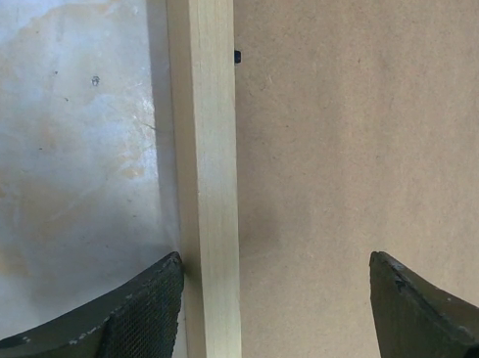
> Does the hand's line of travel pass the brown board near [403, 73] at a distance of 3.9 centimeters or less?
Nope.
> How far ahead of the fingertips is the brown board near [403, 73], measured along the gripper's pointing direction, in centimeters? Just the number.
9.4
